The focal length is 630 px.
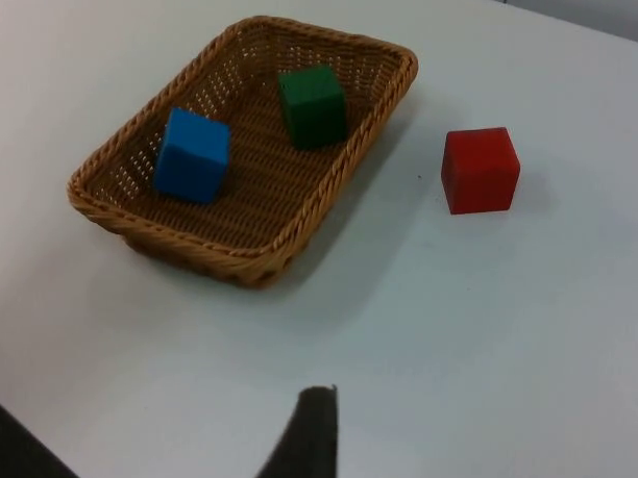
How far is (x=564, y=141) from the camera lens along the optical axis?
594 millimetres

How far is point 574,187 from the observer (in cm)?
55.3

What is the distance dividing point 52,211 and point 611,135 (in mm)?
510

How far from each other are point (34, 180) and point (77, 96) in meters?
0.130

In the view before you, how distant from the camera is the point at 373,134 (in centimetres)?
52.4

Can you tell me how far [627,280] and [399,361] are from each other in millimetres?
187

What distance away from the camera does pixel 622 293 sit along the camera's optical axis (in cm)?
47.6

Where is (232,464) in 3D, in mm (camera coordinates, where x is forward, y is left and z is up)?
(401, 55, -144)

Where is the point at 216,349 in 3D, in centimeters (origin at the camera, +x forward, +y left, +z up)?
(45.9, 7.5, -8.1)

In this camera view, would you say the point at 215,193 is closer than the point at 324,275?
No

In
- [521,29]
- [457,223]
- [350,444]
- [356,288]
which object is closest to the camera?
[350,444]

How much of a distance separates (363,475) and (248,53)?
42.9 centimetres

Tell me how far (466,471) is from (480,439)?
0.077ft

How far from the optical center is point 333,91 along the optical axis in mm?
558

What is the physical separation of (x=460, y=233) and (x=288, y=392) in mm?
198

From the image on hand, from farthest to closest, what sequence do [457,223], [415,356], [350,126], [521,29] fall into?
[521,29] > [350,126] > [457,223] > [415,356]

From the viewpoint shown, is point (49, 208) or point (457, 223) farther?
point (49, 208)

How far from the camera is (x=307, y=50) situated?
2.073 feet

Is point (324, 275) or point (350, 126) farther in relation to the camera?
point (350, 126)

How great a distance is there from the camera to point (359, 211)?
546 mm

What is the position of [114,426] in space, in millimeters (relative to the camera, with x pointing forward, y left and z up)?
(423, 137, -126)

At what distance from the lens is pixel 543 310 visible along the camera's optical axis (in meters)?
0.469

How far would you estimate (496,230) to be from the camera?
524mm
